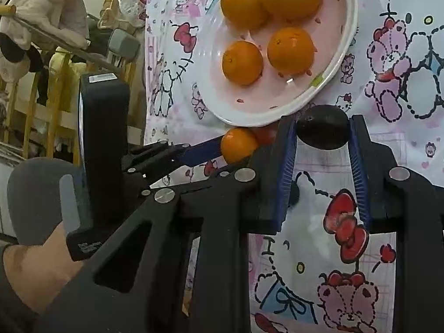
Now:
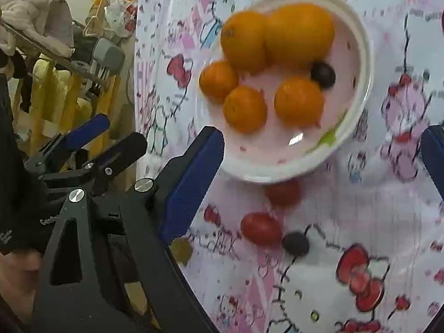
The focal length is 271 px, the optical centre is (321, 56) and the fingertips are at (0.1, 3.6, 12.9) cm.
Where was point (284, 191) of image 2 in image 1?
[276, 134]
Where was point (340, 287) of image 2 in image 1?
[327, 235]
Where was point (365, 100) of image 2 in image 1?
[348, 43]
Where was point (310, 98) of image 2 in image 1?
[299, 45]
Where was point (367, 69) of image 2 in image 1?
[351, 15]
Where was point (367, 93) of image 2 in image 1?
[351, 36]
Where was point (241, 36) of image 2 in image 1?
out of view
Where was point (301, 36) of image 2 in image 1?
out of view
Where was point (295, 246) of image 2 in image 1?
[287, 194]
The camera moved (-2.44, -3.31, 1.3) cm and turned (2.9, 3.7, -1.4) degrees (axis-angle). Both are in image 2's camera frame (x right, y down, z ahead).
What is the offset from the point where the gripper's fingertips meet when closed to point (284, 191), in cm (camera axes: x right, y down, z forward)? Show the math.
In image 1: (276, 134)
Lens distortion: too large to triangulate
Depth ≈ 19.9 cm
Right of the camera ≈ -3.0 cm
Down from the camera ≈ 11.0 cm
Offset = (right, down, depth) − fingertips = (-3.0, 11.0, 19.9) − (0.1, 3.6, 12.9) = (-3.1, 7.4, 7.0) cm
Would the fingertips close on that exact spot? no
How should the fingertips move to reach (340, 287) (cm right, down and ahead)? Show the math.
In image 1: (327, 235)
Lens distortion: too large to triangulate
Depth ≈ 14.9 cm
Right of the camera ≈ 1.5 cm
Down from the camera ≈ 17.7 cm
Offset = (right, down, depth) − fingertips = (1.5, 17.7, 14.9) − (0.1, 3.6, 12.9) = (1.4, 14.1, 2.0) cm
Would the fingertips close on that exact spot? no
